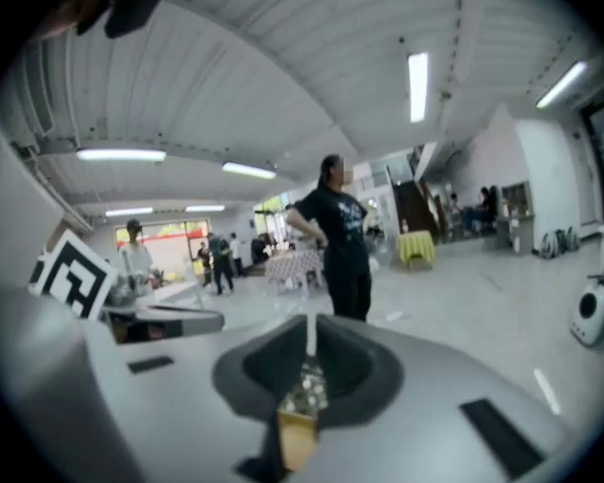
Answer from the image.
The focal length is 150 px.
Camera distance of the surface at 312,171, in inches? 163.2in.
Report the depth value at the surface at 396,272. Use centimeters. 262.4cm.
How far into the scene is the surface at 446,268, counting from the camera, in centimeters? 204.5cm.
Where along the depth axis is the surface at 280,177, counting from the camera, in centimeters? 387.3cm.
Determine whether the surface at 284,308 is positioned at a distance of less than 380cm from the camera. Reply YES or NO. YES.
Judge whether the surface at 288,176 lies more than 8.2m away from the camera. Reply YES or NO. NO.
